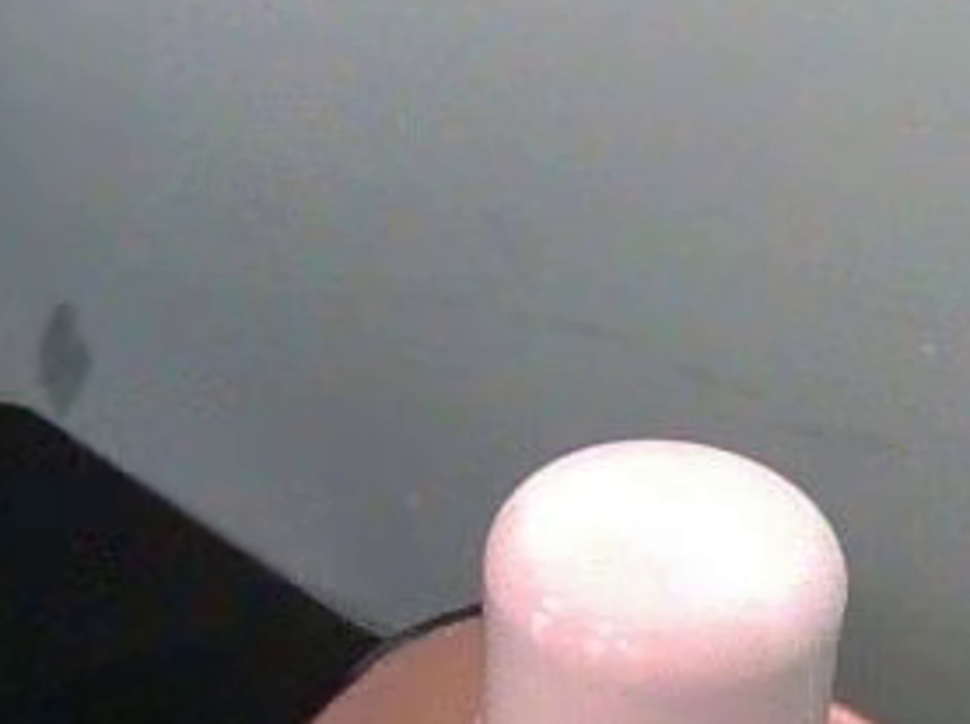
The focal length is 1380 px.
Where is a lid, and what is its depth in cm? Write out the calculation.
Position in the image: (660, 571)
Edges: (485, 643), (835, 643)
Apparent size = 835 - 485 = 350 px
Real size ≈ 3.1 cm
Distance from the camera = focal length · real size / apparent size = 1380 · 3.1 / 350 = 12.2 cm
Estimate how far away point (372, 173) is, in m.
0.60
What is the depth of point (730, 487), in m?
0.13
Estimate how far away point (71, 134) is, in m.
0.80
